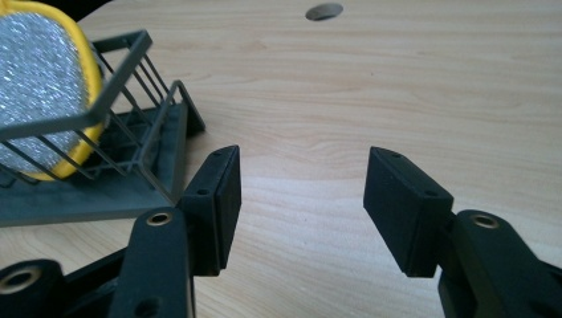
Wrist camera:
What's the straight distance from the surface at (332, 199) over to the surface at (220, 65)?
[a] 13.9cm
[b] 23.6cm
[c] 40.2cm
b
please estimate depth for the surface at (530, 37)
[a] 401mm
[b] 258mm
b
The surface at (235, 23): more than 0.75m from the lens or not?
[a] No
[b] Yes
a
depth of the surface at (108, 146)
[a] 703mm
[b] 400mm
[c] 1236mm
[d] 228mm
d
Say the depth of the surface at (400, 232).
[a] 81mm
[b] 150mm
a
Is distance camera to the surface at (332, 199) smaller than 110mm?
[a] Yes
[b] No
b
